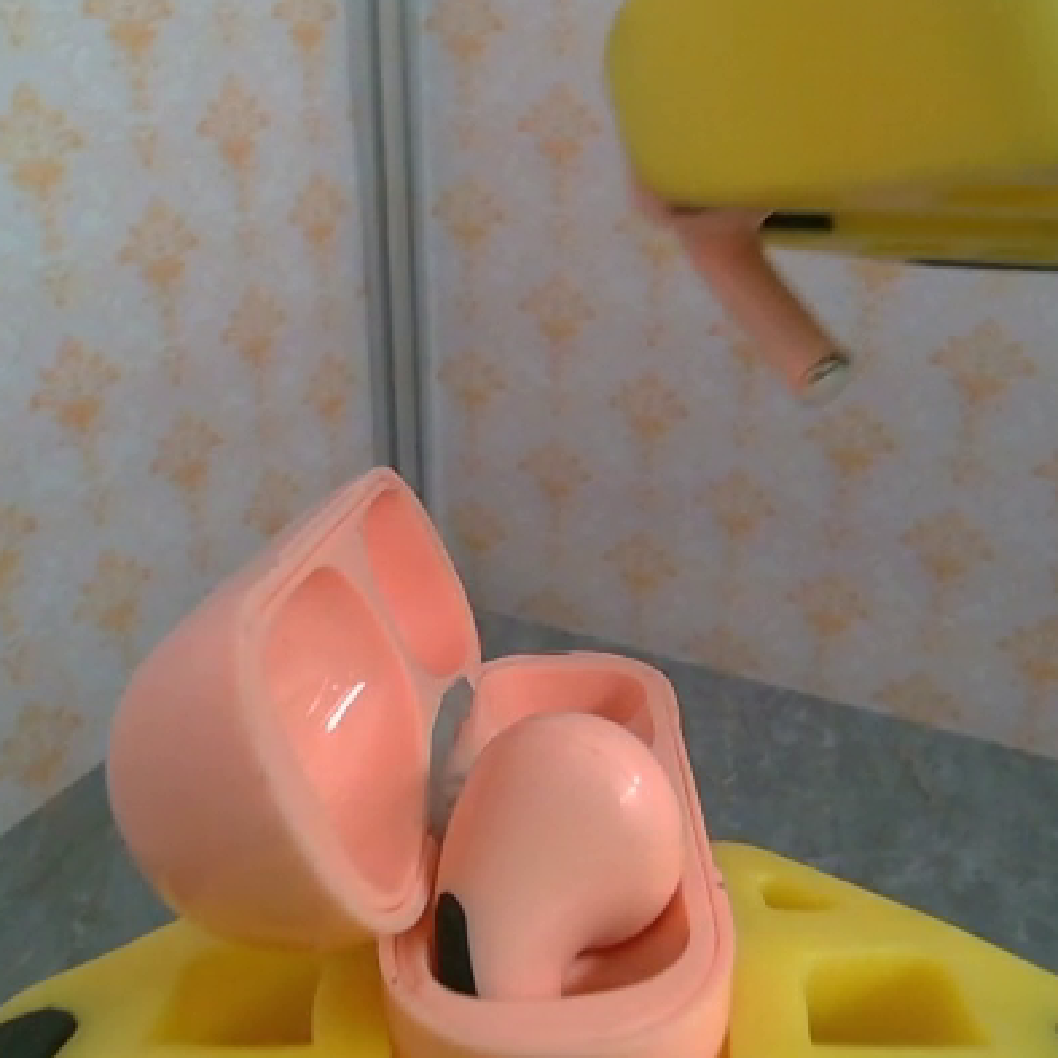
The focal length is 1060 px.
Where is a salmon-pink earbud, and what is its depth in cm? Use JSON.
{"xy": [557, 868], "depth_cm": 6.3}
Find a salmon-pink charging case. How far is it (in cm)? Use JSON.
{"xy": [331, 755], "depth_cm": 6.8}
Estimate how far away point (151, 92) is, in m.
0.566
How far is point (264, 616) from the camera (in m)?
0.063
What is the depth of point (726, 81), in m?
0.078
